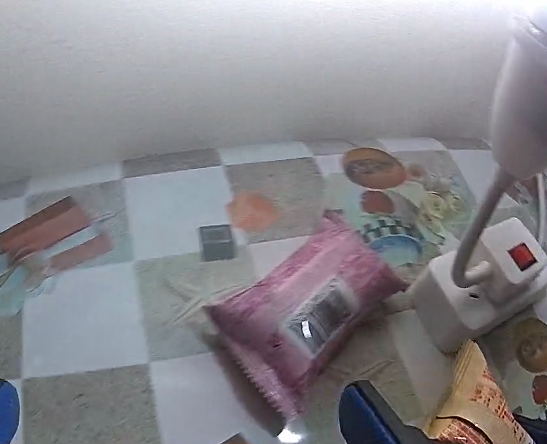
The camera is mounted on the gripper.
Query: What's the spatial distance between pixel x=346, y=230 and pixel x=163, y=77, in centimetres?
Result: 14.2 cm
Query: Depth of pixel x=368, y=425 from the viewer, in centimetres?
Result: 9.2 cm
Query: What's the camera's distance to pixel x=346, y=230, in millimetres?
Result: 215 mm
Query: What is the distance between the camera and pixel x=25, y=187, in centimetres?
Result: 23.2 cm
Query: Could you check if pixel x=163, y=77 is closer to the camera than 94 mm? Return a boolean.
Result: False
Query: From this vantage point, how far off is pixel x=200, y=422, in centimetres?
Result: 16.6 cm
